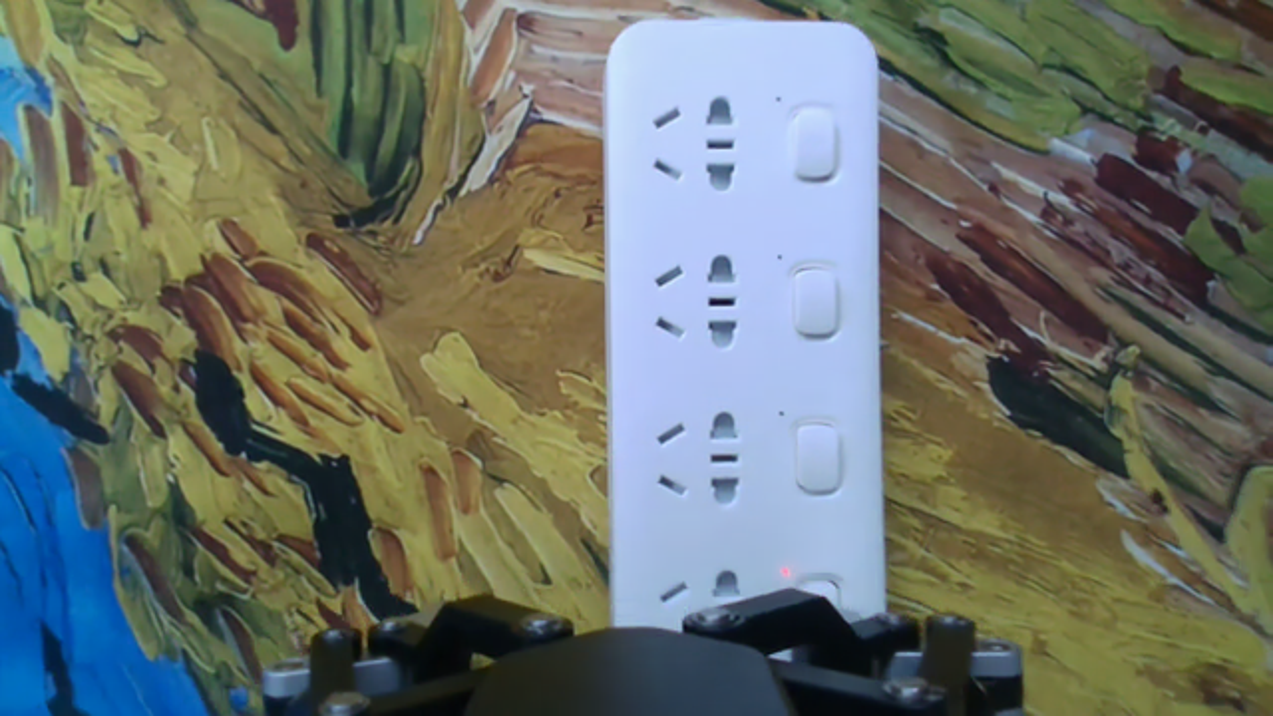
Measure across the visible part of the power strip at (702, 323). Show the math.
Physical span ≈ 7.2 cm
Edge pixels: (607, 325), (877, 320)
Span in pixels = √((877 - 607)² + (325 - 320)²) = 270 px
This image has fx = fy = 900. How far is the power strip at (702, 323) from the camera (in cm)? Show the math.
Depth = focal length · physical span / span in pixels = 900 · 7.2 / 270 = 24.0 cm
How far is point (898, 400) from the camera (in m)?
0.270
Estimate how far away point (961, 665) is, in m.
0.137
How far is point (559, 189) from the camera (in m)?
0.261
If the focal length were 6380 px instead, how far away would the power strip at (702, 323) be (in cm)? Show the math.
Depth = focal length · physical span / span in pixels = 6380 · 7.2 / 270 = 170.1 cm
